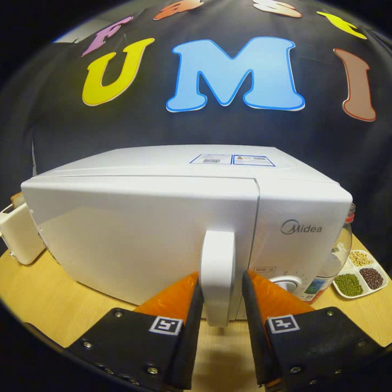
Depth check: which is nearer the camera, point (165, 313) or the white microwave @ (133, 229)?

Point (165, 313)

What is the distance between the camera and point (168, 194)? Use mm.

110 mm

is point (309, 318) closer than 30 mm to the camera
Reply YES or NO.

NO

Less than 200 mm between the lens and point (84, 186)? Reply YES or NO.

YES

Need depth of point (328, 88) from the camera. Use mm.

290 mm

